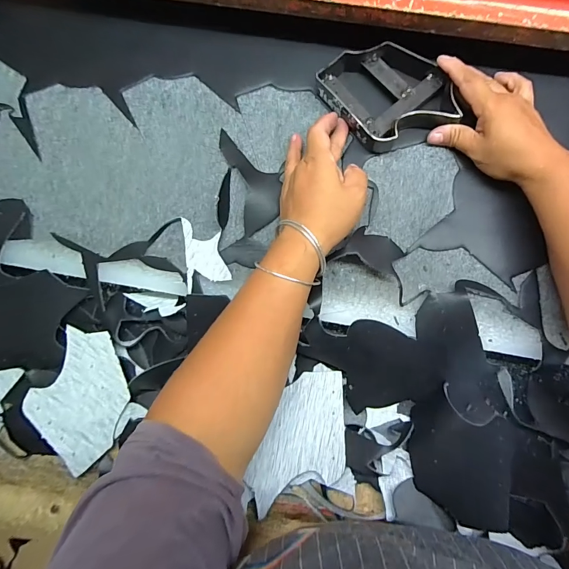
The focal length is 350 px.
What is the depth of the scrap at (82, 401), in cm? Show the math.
Endpoints: (109, 336), (47, 442)
True size ≈ 12.9 cm
Size in the image = √((109 − 47)² + (442 − 336)²) = 123 px
Depth = focal length × true size ÷ size in the image = 350 × 12.9 ÷ 123 = 36.7 cm
